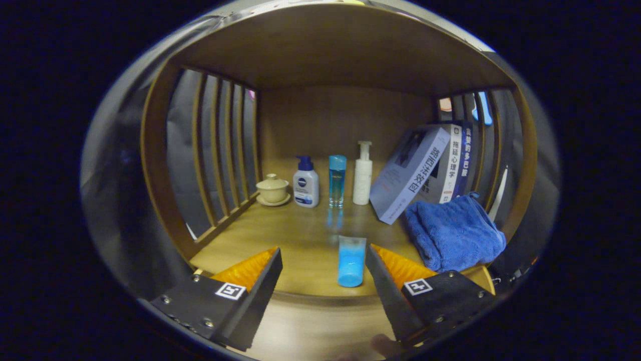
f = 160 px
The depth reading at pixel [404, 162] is 0.339 meters.
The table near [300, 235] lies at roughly 0.288 meters from the camera.
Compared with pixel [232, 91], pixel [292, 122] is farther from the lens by 0.158 meters.
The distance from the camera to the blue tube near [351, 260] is 0.188 meters.
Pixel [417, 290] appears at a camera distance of 0.059 meters.
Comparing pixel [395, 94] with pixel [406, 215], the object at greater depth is pixel [395, 94].
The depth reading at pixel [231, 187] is 0.318 meters.
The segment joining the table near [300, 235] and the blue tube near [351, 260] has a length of 0.126 meters.
